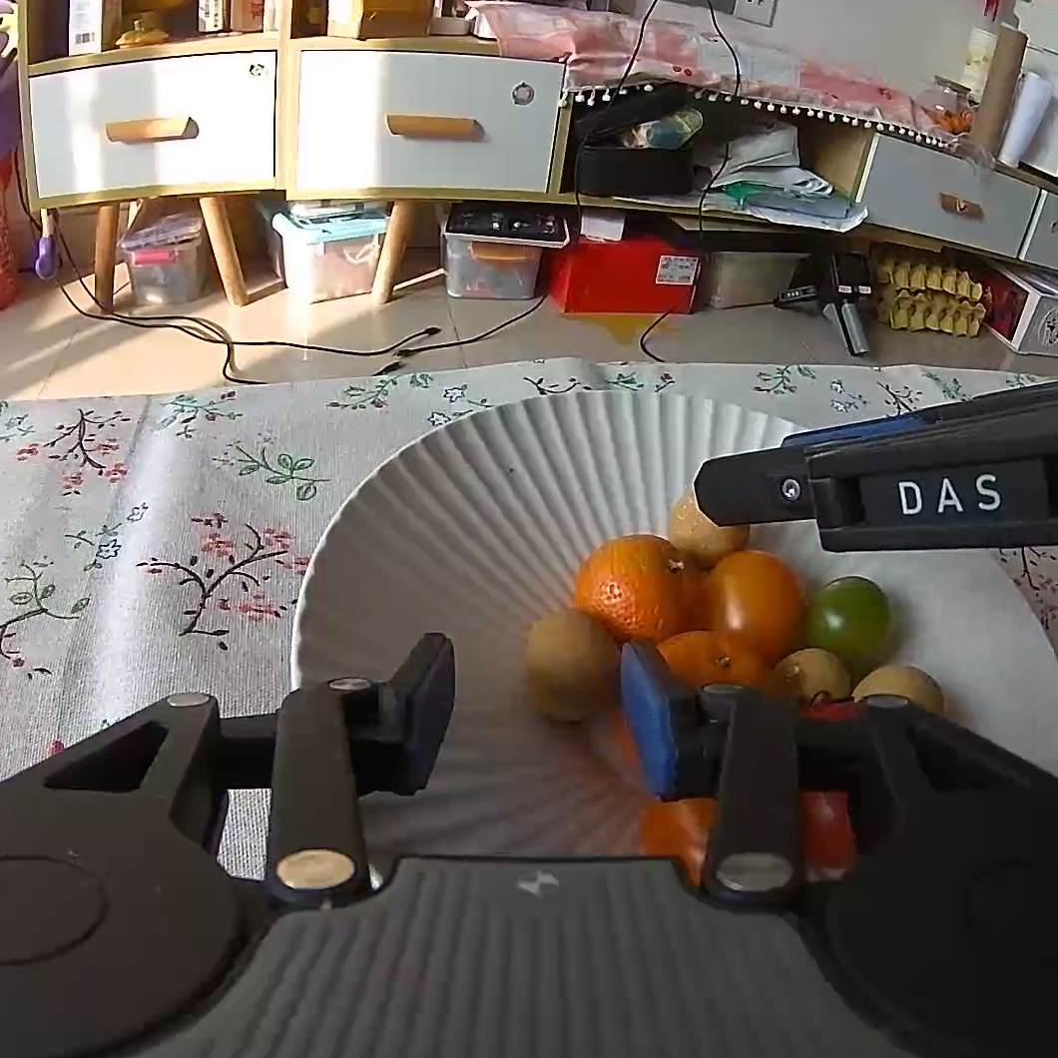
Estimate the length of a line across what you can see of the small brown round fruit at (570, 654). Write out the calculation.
Real size ≈ 2.8 cm
Edges: (570, 610), (570, 722)
Size in pixels = 722 − 610 = 112 px
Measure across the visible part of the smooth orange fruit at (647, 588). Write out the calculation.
Real size ≈ 3.2 cm
Edges: (574, 586), (696, 590)
Size in pixels = √((696 − 574)² + (590 − 586)²) = 122 px
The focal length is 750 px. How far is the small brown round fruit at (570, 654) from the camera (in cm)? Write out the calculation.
Distance = focal length × real size / size in pixels = 750 × 2.8 / 112 = 18.8 cm
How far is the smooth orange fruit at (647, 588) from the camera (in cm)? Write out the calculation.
Distance = focal length × real size / size in pixels = 750 × 3.2 / 122 = 19.7 cm
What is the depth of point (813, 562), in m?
0.229
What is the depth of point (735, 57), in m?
0.967
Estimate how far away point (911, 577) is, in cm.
21.5
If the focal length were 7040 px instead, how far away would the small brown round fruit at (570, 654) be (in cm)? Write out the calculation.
Distance = focal length × real size / size in pixels = 7040 × 2.8 / 112 = 176.0 cm
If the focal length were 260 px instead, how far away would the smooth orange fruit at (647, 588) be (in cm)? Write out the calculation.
Distance = focal length × real size / size in pixels = 260 × 3.2 / 122 = 6.8 cm
